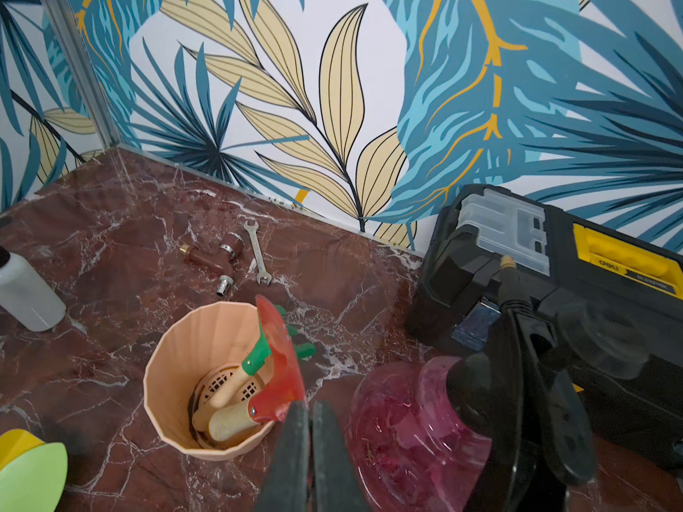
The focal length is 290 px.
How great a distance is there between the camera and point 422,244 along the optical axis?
0.619 meters

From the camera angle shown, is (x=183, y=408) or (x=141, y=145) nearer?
(x=183, y=408)

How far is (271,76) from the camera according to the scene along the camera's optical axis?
0.483 metres

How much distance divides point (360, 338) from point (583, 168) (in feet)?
1.315

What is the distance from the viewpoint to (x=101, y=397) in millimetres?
327

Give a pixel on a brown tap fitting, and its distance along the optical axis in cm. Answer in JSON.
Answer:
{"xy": [211, 259], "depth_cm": 46.4}

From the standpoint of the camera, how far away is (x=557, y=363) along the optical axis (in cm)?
16.7

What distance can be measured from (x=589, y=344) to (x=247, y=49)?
0.554 metres

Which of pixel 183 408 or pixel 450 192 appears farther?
pixel 450 192

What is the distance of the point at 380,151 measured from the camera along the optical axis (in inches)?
20.51

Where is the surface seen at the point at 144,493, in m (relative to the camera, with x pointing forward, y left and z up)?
(0.287, 0.210, -0.237)

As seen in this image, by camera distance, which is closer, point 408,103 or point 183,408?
point 183,408

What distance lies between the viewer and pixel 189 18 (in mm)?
455

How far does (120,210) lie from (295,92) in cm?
39.8

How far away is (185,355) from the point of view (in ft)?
1.034

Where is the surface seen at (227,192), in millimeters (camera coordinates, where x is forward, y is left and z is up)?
(607, 253, 132)

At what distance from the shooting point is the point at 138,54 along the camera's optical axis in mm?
516

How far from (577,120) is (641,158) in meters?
0.098
